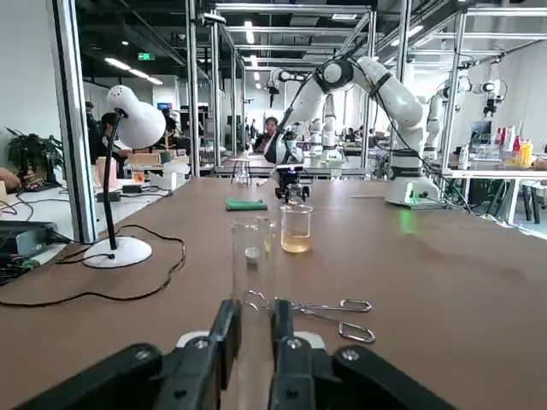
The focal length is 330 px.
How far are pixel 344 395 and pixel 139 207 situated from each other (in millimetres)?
1236

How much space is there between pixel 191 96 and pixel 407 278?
1.765 m

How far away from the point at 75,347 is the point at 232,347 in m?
0.391

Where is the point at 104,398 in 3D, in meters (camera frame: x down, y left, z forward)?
(0.051, 0.046, 0.089)

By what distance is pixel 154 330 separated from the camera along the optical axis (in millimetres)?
457

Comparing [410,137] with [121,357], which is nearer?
[121,357]

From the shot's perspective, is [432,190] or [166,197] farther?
[166,197]

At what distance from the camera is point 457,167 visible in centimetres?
269.1

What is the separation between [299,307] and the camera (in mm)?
518

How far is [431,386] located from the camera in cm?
36.2

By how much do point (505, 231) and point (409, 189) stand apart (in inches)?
14.62

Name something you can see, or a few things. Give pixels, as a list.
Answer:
- clear test tube [255,260]

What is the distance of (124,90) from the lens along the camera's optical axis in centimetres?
65.8

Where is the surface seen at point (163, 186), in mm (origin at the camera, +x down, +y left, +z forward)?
(-115, 552, 1645)

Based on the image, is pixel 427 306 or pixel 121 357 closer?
pixel 121 357

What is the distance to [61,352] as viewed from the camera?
410 millimetres

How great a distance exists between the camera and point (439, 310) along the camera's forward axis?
0.520m

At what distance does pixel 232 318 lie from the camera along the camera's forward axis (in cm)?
13.5
